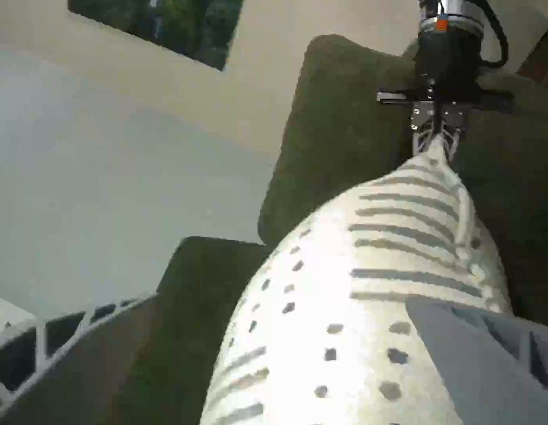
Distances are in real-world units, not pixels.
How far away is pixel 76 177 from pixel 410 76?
1331 mm

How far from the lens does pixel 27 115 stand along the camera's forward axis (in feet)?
5.172

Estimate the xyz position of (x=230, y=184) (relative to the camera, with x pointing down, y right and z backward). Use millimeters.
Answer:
(-125, -199, -1759)

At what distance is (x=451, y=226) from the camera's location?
1.054ft

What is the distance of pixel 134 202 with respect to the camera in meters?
1.491

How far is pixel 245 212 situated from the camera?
66.23 inches

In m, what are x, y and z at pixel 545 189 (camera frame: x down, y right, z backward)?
(-0.024, 0.303, -0.397)

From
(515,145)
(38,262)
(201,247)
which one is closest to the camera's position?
(515,145)

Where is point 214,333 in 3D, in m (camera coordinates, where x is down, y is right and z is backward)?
(0.256, -0.124, -0.808)

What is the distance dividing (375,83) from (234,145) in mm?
1406

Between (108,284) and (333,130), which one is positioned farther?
(108,284)

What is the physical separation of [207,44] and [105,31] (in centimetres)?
50.8

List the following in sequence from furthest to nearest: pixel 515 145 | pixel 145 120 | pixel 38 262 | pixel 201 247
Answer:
pixel 145 120, pixel 38 262, pixel 201 247, pixel 515 145

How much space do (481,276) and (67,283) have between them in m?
1.223

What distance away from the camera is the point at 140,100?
6.285 ft

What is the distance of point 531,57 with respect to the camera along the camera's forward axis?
134.4 centimetres

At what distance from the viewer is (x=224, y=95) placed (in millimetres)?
1814

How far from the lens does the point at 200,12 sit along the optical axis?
1.562 m

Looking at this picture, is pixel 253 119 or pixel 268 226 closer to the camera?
pixel 268 226

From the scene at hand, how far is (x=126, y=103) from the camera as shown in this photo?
6.100 ft

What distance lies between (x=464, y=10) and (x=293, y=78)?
1372 mm

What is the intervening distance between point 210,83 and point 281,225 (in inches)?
47.31

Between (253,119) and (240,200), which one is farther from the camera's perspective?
(253,119)
